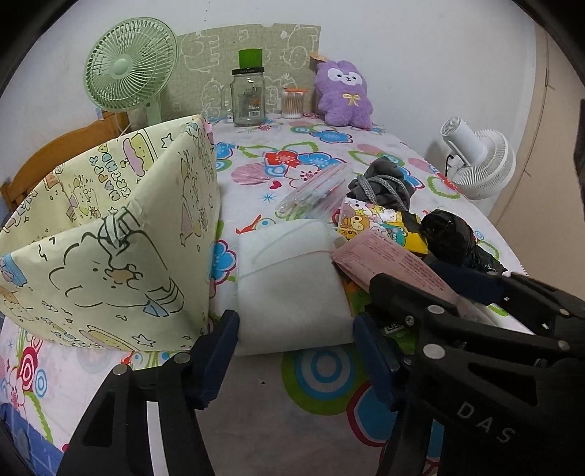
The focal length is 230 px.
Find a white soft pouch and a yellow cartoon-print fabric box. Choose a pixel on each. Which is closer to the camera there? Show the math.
White soft pouch: at (293, 304), depth ≈ 12.1 cm
Yellow cartoon-print fabric box: at (106, 252), depth ≈ 5.3 cm
Depths: 5.3 < 12.1
Closer: yellow cartoon-print fabric box
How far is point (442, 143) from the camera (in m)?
0.64
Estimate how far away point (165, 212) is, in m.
0.08
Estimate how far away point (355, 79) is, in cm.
41.1
